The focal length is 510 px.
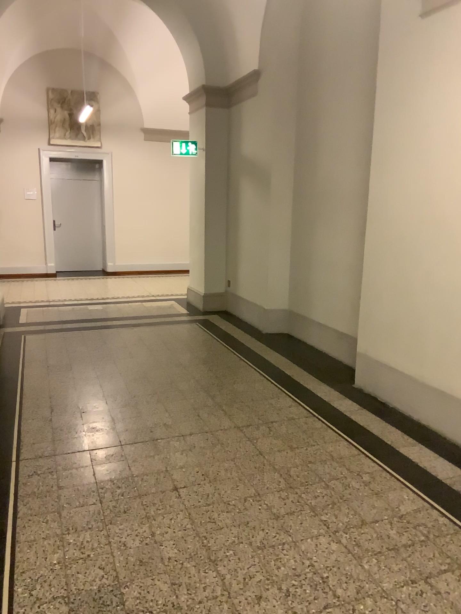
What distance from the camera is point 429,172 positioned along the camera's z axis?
11.3 ft

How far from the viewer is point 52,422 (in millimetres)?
3531

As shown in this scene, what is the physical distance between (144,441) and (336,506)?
4.27 feet

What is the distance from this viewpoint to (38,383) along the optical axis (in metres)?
4.23

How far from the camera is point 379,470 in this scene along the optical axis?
300 cm

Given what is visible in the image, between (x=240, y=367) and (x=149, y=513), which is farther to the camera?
(x=240, y=367)

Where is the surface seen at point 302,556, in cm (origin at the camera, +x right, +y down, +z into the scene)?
(32, 114, 226)

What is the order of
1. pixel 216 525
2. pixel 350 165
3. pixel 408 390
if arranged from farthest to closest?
pixel 350 165 → pixel 408 390 → pixel 216 525

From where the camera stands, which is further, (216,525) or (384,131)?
(384,131)

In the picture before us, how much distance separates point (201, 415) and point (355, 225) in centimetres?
234

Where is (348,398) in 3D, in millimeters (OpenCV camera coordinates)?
(952, 787, 4090)

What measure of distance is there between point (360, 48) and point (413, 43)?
1058 millimetres

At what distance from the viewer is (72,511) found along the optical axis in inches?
100

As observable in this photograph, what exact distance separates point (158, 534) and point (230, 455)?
33.3 inches

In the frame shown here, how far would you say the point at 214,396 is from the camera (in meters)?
4.12

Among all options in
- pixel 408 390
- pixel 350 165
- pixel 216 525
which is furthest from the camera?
pixel 350 165

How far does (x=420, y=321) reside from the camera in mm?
3619

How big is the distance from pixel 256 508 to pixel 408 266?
2.08 m

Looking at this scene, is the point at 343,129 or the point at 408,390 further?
the point at 343,129

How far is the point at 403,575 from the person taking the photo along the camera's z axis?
7.05 feet

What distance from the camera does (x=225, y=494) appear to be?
8.96 feet

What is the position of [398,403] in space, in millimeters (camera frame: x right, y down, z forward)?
(1280, 778, 3857)

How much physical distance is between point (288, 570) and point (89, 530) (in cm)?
94
